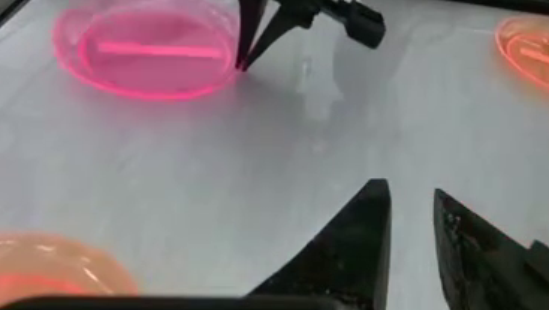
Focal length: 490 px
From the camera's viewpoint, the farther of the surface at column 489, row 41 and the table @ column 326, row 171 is the surface at column 489, row 41.
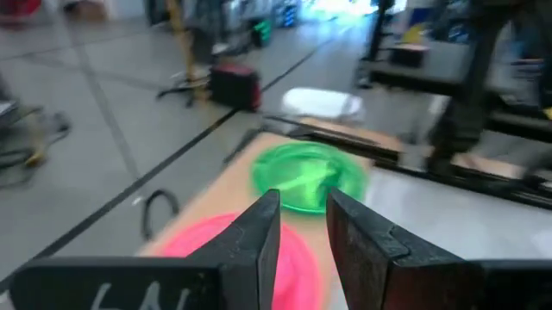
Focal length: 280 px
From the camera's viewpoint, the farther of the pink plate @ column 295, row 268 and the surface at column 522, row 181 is the surface at column 522, row 181.
